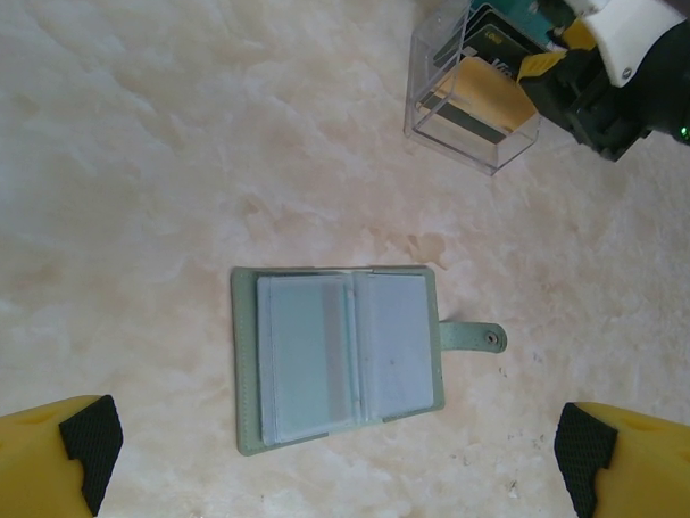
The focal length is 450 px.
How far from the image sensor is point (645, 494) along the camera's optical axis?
70 millimetres

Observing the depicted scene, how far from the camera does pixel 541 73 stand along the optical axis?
291 mm

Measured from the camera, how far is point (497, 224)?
0.403 m

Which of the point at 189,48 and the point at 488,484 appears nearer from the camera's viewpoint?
the point at 189,48

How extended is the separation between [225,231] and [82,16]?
0.442ft

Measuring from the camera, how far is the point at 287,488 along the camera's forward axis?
0.262 metres

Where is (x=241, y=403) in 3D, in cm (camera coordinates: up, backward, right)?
(-8.1, -25.1, -5.8)

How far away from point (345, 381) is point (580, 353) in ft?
0.956

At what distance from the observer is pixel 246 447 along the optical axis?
0.250 meters

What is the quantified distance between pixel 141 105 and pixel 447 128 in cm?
23.2

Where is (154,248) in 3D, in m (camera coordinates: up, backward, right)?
(0.005, -0.236, -0.102)

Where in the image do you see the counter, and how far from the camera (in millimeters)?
(138, 151), 238 millimeters

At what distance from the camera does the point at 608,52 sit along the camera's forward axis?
0.241 metres

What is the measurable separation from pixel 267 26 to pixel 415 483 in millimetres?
329

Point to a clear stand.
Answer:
(430, 95)

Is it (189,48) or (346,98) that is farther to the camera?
(346,98)

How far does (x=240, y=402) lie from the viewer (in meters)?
0.250

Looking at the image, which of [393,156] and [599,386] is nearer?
[393,156]

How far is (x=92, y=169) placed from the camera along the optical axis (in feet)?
0.735
